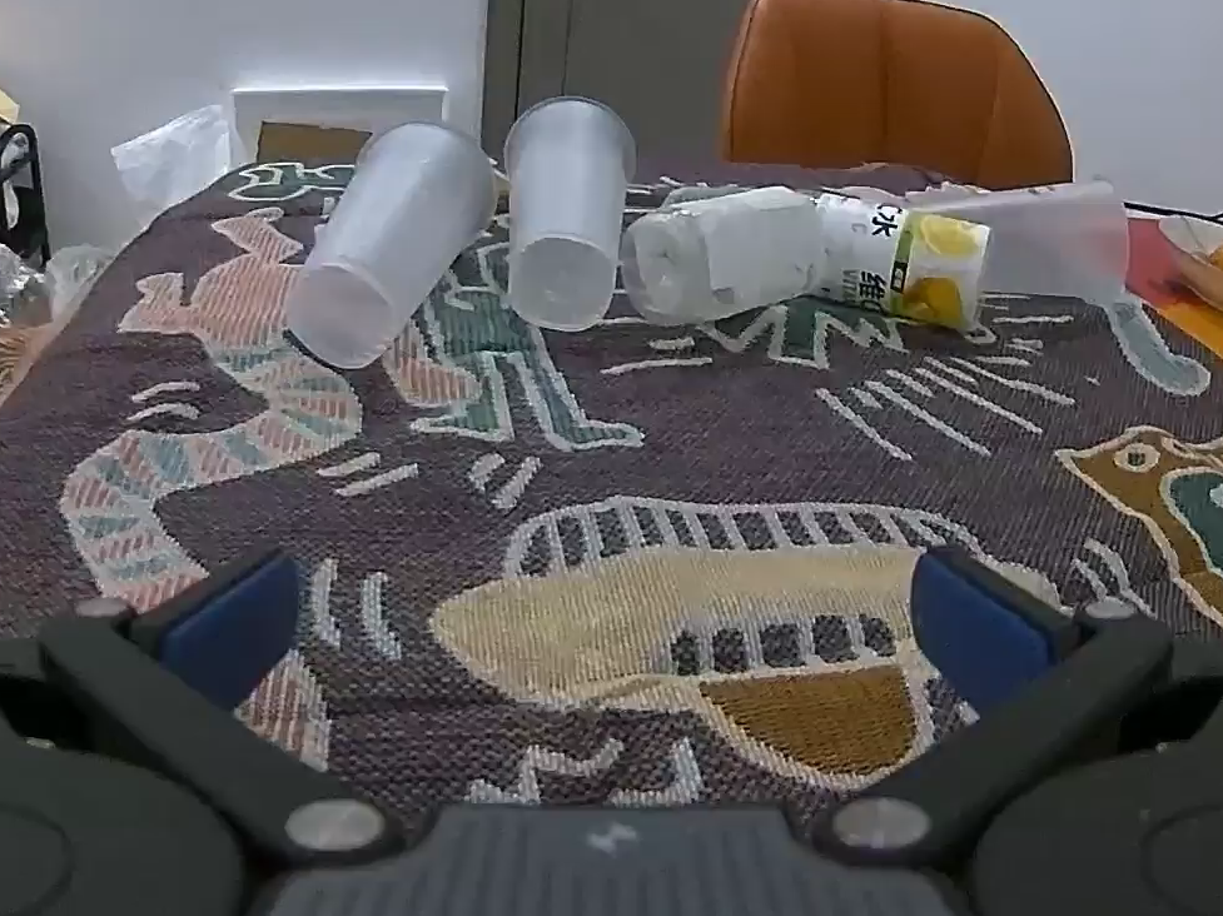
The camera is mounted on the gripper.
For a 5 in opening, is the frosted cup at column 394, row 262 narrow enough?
yes
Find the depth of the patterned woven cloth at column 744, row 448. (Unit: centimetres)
about 38.0 cm
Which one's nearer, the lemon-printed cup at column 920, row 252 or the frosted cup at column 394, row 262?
the frosted cup
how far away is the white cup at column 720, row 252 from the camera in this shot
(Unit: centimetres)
about 43.8 cm
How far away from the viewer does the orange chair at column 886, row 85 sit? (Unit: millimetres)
about 1034 mm
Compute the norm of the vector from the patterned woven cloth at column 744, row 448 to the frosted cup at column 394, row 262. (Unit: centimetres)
about 17.1 cm
